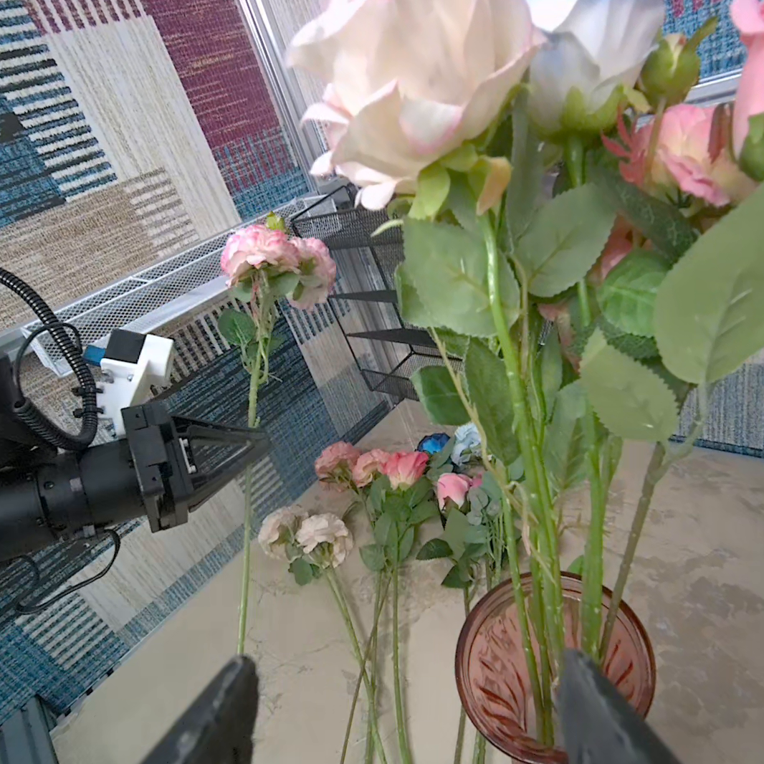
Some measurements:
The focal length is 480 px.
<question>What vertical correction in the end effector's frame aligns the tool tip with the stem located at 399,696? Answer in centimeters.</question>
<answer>36.9 cm down.</answer>
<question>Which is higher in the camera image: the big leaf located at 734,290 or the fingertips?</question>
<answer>The big leaf located at 734,290.</answer>
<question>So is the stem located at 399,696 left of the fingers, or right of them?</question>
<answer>Left.</answer>
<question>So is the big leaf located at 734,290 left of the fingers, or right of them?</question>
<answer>Right.</answer>
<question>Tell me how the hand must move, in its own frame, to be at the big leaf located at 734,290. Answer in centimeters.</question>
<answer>11.2 cm right, then 4.9 cm up, then 10.6 cm forward.</answer>
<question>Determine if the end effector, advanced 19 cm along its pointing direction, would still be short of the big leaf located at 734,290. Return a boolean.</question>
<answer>False</answer>
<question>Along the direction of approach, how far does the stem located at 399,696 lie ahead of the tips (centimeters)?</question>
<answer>25.6 cm.</answer>
